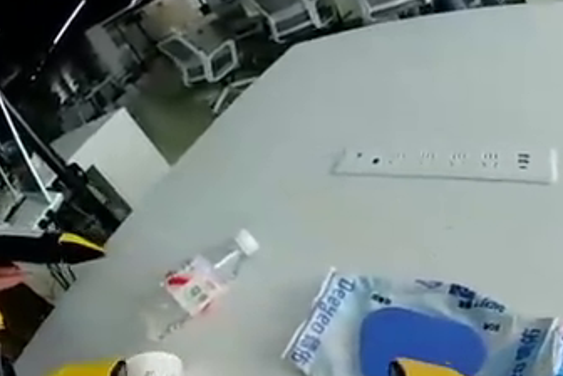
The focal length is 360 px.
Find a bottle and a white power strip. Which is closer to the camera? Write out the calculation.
Bottle: pixel (188, 291), depth ~ 38.9 cm
White power strip: pixel (526, 165), depth ~ 30.5 cm
Depths: 30.5 < 38.9
Closer: white power strip
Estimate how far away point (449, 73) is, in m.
0.51
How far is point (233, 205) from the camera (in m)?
0.56
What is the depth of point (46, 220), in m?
0.59
